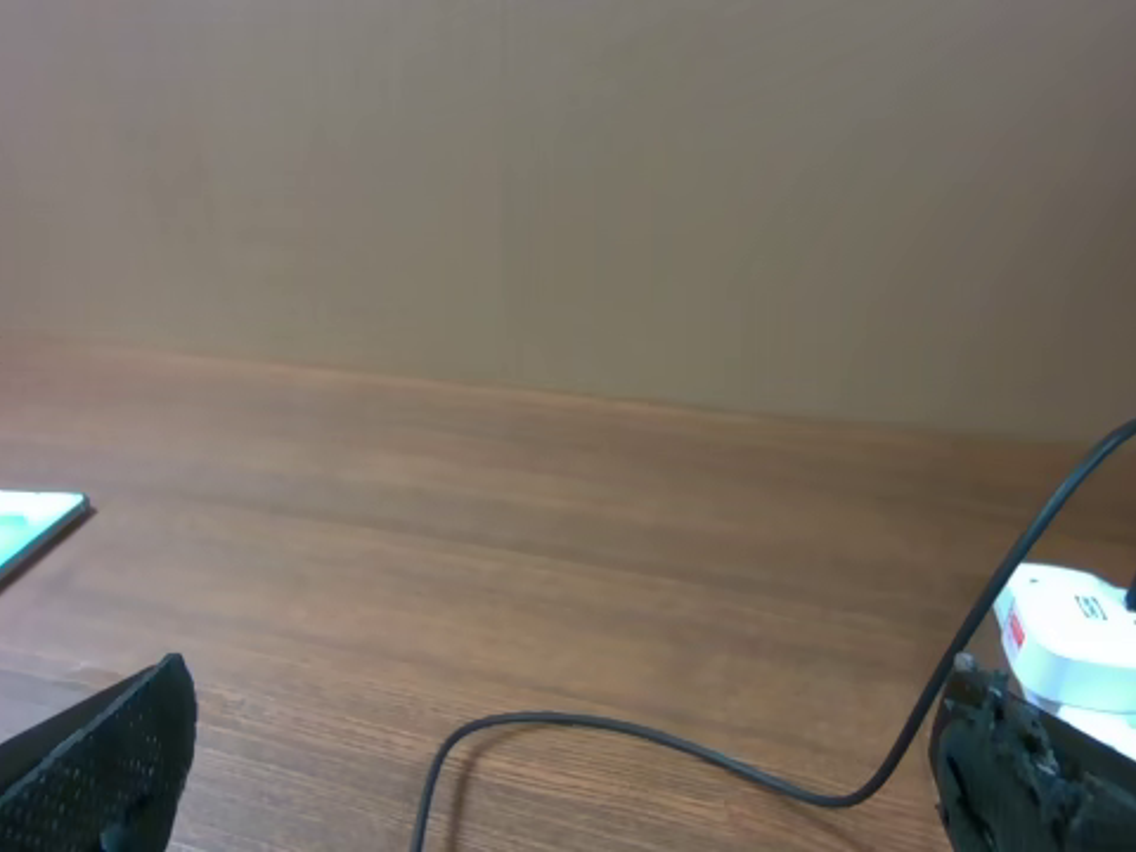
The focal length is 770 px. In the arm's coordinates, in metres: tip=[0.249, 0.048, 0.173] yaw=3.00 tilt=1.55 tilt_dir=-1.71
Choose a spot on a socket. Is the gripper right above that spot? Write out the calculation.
Socket: pixel (1106, 652)
Spot straight below the gripper: below the image
Error right in the image ≈ 0.209 m
Error up in the image ≈ 0.159 m
Image right, in the arm's axes = (cos(yaw), sin(yaw)) = (cos(3.00), sin(3.00)) = (-0.990, 0.141)
Image up, in the arm's axes = (-sin(yaw), cos(yaw)) = (-0.141, -0.990)
Move = error right × image right + error up × image up = 0.209 × (-0.990, 0.141) + 0.159 × (-0.141, -0.990) = (-0.229, -0.128) m
New position = tip + move = (0.249, 0.048) + (-0.229, -0.128) = (0.020, -0.080) m
Distance to move = √((-0.229)² + (-0.128)²) = 0.262 m
Lined up (within 0.02 m)? 0.262 ≥ 0.02, so no
